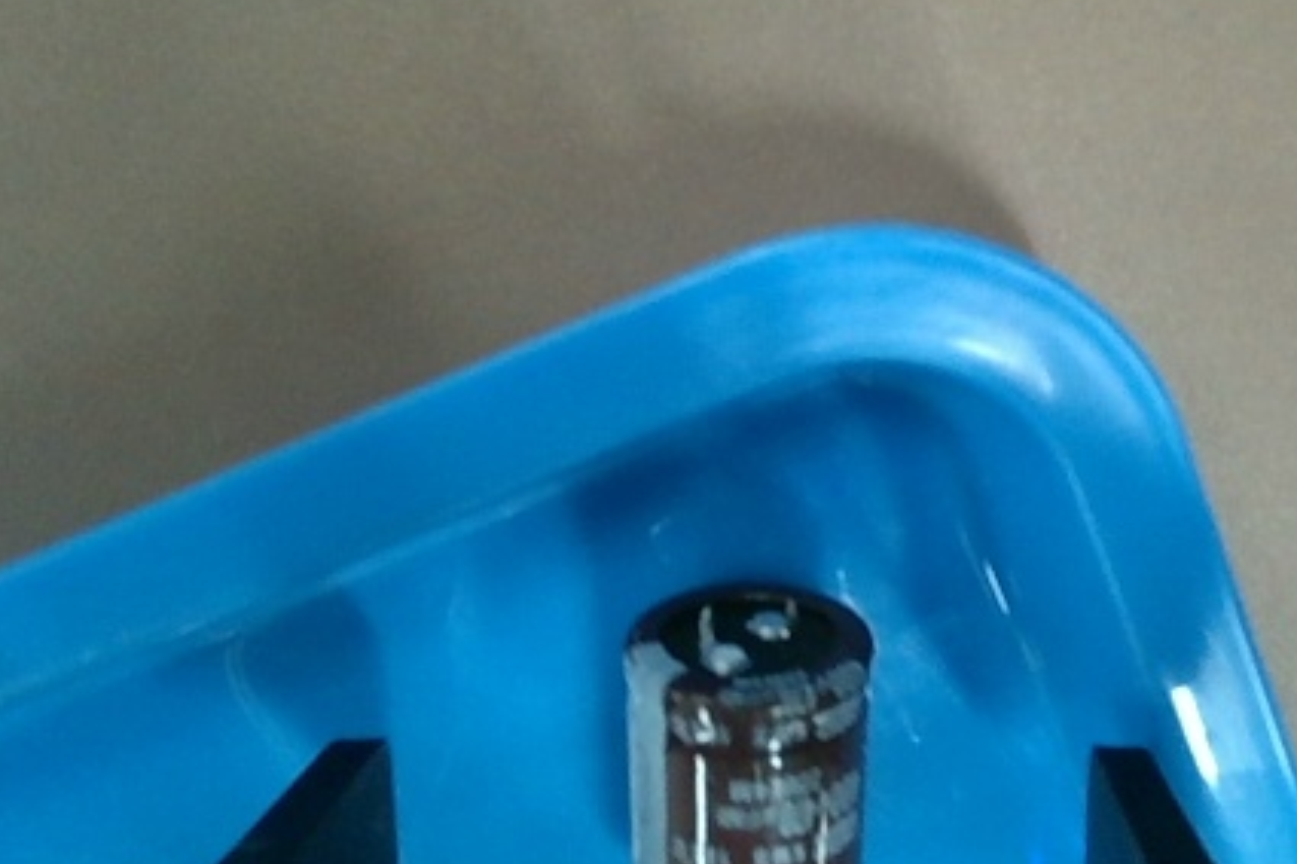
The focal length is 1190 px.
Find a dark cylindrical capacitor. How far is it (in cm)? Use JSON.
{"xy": [749, 673], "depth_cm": 13.7}
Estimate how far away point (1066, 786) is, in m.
0.17
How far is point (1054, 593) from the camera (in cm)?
15.2
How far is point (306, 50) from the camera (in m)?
0.14
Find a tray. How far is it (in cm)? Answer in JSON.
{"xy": [889, 419], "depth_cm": 15.4}
